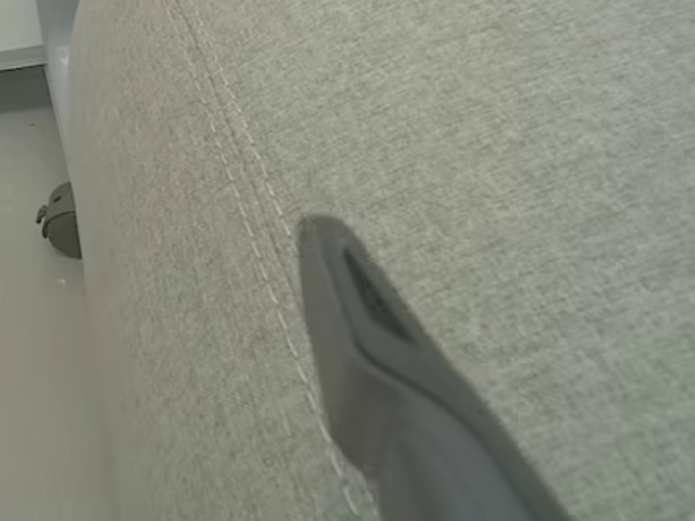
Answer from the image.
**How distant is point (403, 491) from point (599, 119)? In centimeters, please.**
approx. 12.2 cm

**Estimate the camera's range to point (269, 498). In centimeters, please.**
approx. 15.9 cm

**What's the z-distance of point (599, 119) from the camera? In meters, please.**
approx. 0.181 m

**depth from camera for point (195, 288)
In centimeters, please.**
approx. 19.3 cm

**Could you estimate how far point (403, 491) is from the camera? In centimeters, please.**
approx. 8.1 cm

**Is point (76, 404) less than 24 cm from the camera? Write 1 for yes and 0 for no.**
0

